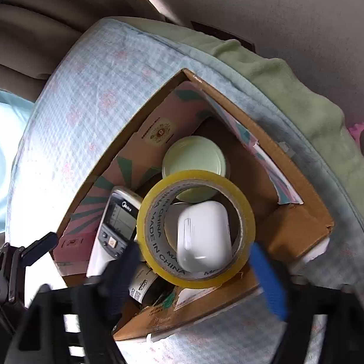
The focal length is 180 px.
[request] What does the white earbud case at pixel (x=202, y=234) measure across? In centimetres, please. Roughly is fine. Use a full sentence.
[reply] The width across the white earbud case at pixel (x=202, y=234) works out to 4 cm.
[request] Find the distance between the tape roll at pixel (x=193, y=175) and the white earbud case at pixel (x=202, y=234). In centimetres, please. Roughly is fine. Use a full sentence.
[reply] Measured in 3D, the distance from the tape roll at pixel (x=193, y=175) to the white earbud case at pixel (x=202, y=234) is 5 cm.
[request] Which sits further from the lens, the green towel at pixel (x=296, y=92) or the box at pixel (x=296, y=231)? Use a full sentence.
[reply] In this photo, of the box at pixel (x=296, y=231) and the green towel at pixel (x=296, y=92), the more distant one is the green towel.
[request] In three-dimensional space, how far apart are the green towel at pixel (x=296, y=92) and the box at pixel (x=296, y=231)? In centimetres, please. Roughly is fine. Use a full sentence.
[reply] The distance from the green towel at pixel (x=296, y=92) to the box at pixel (x=296, y=231) is 19 cm.
